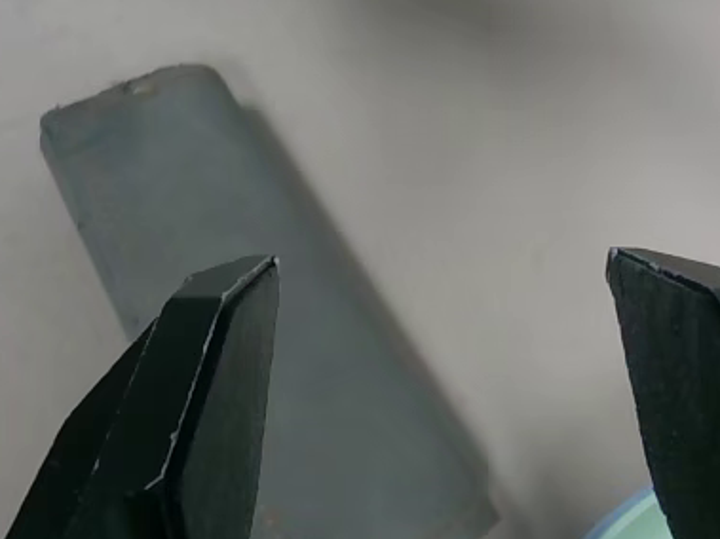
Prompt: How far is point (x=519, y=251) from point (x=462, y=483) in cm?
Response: 6.9

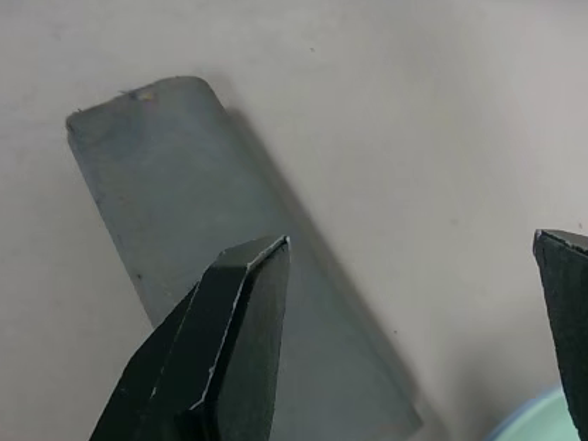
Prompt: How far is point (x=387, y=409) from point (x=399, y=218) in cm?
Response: 7.2

